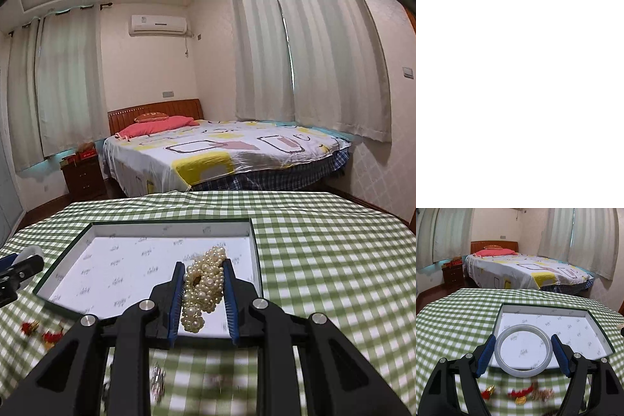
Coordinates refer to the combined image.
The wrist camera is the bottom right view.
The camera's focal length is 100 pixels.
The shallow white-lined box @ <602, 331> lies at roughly 0.233 m from the camera.
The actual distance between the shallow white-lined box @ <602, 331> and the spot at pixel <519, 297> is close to 0.347 m.
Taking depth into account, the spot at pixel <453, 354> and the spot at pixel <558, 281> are 0.745 m apart.
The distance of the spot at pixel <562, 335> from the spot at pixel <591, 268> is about 1.591 m.
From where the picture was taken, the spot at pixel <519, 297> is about 0.415 m away.
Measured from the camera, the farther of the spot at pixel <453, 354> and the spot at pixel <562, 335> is the spot at pixel <562, 335>.
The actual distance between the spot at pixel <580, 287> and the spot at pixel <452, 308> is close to 1.296 m.
